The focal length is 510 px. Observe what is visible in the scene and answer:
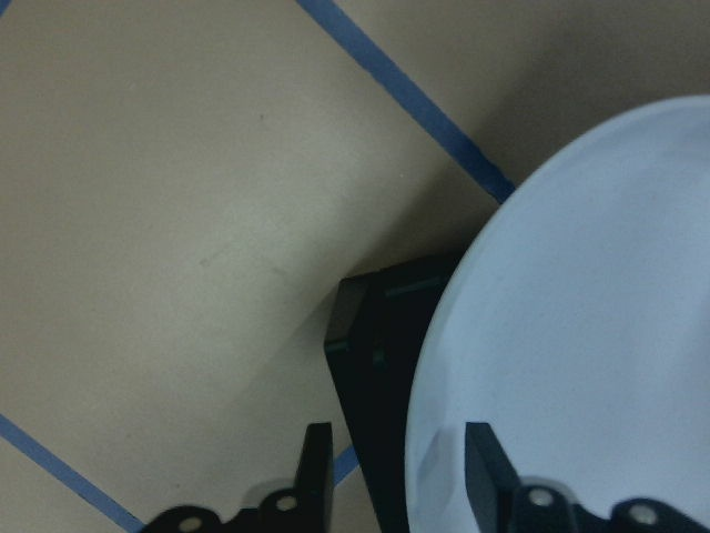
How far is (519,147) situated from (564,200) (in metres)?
0.053

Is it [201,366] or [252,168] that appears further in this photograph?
[201,366]

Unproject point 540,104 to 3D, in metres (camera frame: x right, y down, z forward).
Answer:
(0.071, -0.064, 0.201)

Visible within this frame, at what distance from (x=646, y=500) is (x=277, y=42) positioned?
0.187 meters

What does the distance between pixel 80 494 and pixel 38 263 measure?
11.4 cm

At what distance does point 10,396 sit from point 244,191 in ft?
0.483

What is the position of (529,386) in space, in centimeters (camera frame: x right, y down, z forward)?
(6.1, 4.2, 18.2)

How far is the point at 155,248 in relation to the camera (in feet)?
0.716

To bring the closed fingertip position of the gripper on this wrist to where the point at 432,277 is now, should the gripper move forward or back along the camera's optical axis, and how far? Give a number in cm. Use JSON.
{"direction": "forward", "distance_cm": 3.3}

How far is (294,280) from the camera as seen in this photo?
0.220 metres

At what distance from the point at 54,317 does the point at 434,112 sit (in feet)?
0.606

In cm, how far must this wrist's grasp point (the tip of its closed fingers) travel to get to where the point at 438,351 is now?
3.4

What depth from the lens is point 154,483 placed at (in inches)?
9.64

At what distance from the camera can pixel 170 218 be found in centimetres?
21.5

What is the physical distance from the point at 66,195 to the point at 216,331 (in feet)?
0.275

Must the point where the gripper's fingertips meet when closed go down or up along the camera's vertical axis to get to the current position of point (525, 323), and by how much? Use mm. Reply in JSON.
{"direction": "up", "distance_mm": 39}

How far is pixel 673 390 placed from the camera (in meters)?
0.195

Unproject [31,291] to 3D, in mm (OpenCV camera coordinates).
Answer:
(-142, 10, 224)

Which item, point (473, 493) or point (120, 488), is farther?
point (120, 488)

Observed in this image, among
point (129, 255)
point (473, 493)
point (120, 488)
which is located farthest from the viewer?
point (120, 488)

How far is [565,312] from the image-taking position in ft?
0.582

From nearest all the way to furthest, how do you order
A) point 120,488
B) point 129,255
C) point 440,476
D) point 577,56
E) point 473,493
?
point 473,493 < point 440,476 < point 577,56 < point 129,255 < point 120,488

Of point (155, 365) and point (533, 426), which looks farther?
point (155, 365)

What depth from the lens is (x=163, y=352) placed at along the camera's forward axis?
0.229 m

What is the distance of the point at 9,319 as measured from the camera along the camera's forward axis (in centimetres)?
22.7

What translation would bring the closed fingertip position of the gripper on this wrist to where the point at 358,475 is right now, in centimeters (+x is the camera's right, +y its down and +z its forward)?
(-1.2, 3.9, 8.0)

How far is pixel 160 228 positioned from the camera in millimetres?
216
